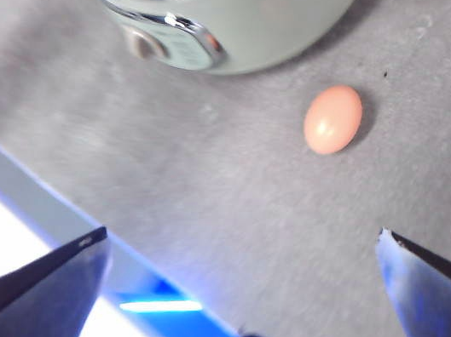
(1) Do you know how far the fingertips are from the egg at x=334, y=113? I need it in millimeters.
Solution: 194
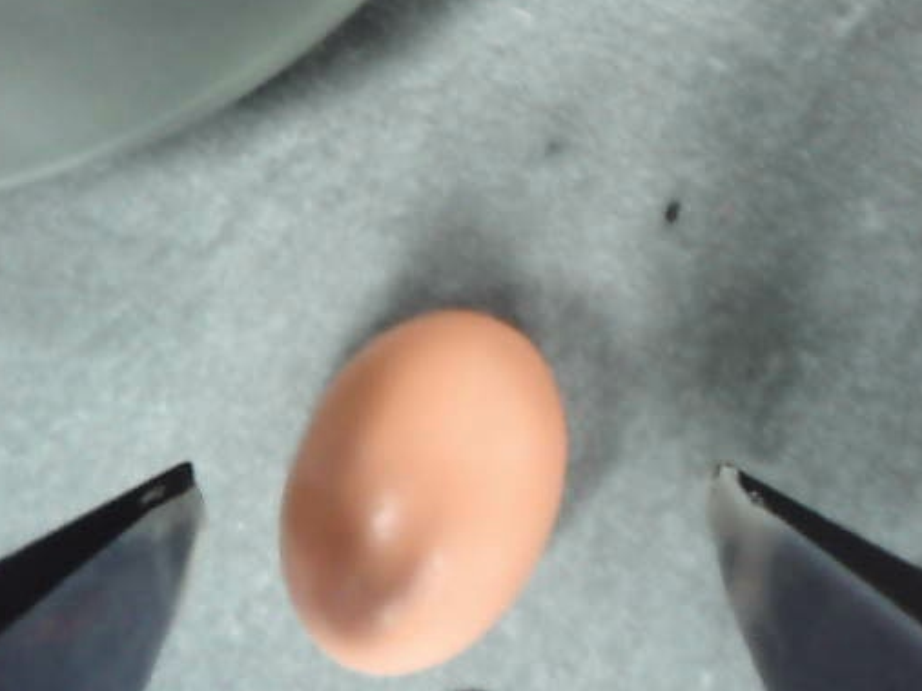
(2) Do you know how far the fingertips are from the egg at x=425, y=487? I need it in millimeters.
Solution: 14
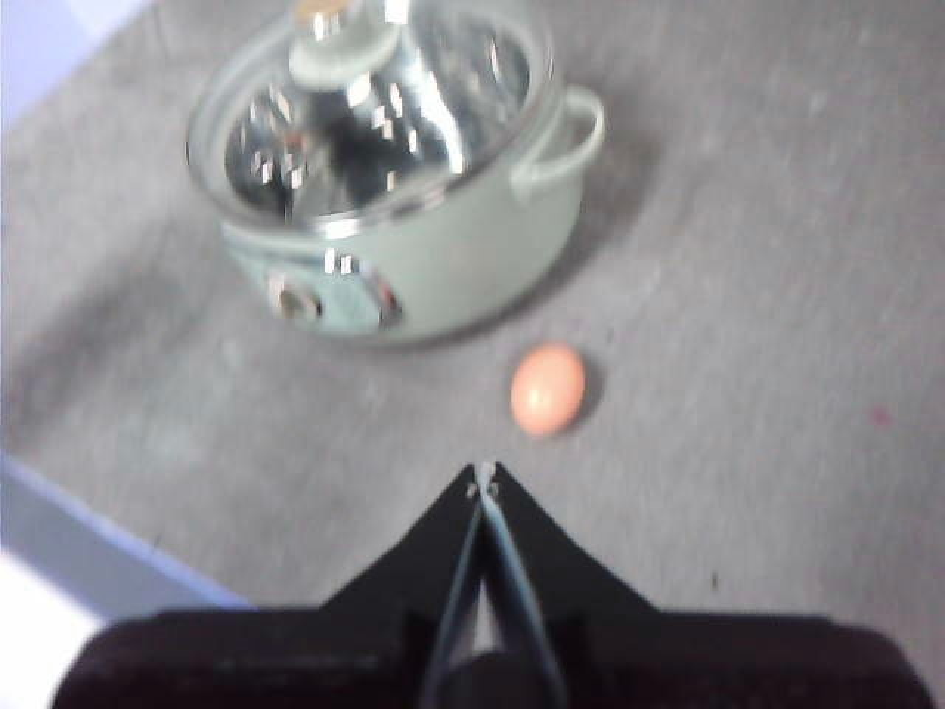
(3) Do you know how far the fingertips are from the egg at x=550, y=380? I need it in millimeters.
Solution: 263
